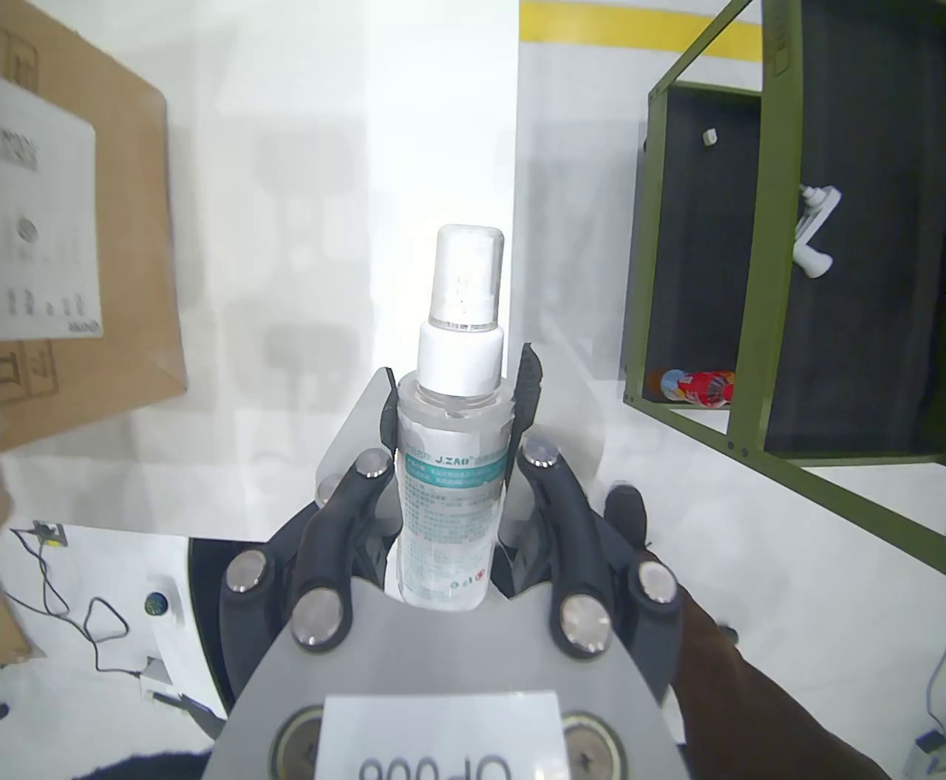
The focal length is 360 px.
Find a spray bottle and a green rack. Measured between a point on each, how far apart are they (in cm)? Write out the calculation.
Spray bottle: pixel (451, 459), depth ≈ 10.4 cm
Green rack: pixel (768, 221), depth ≈ 41.4 cm
Difference in the image plane ≈ 45.9 cm
Depth difference = 41.4 - 10.4 = 31.0 cm
Distance = √(difference in the image plane² + depth difference²) = √(45.9² + 31.0²) = 55.4 cm
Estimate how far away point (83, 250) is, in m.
0.203
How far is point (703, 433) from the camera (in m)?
0.534
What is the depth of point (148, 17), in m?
0.238
